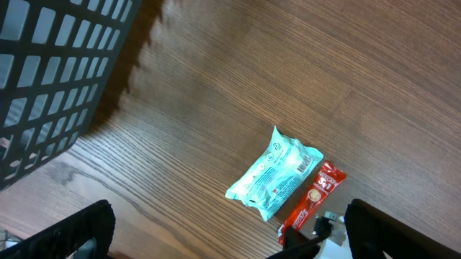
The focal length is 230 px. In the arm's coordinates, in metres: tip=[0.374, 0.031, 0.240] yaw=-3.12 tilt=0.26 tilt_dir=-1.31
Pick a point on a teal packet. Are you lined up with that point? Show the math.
Teal packet: pixel (282, 167)
Going straight down, the gripper lands at: (241, 117)
Error right in the image ≈ 0.059 m
Error up in the image ≈ -0.064 m
Image right, in the arm's axes = (cos(yaw), sin(yaw)) = (cos(-3.12), sin(-3.12)) = (-1.000, -0.022)
Image up, in the arm's axes = (-sin(yaw), cos(yaw)) = (0.022, -1.000)
Move = error right × image right + error up × image up = 0.059 × (-1.000, -0.022) + (-0.064) × (0.022, -1.000) = (-0.060, 0.063) m
Target = tip + move = (0.374, 0.031) + (-0.060, 0.063) = (0.314, 0.094) m
Distance to move = √((-0.060)² + 0.063²) = 0.087 m
Lined up (within 0.02 m)? 0.087 ≥ 0.02, so no
